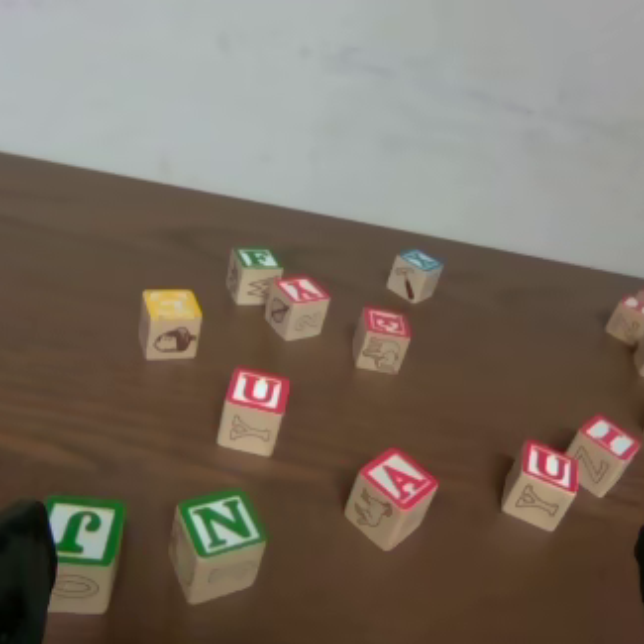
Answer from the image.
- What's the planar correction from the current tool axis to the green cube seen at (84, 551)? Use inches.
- Left: 4 in, then down: 4 in
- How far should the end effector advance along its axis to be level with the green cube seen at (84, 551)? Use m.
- 0.10 m
